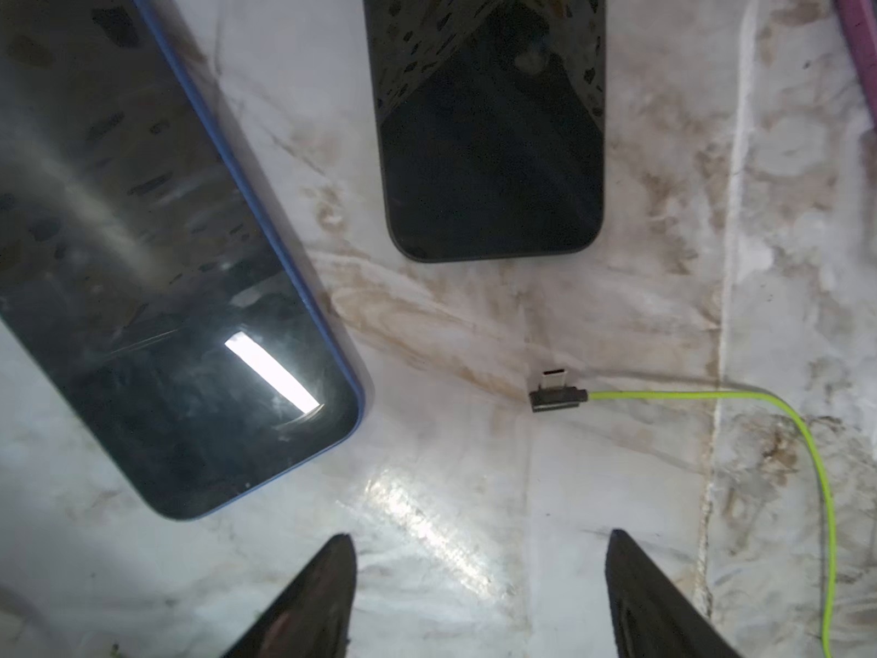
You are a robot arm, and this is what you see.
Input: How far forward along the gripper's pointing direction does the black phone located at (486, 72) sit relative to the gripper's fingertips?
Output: 6.9 cm
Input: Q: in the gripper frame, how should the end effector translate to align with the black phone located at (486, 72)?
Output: right: 0.1 cm, then up: 10.6 cm
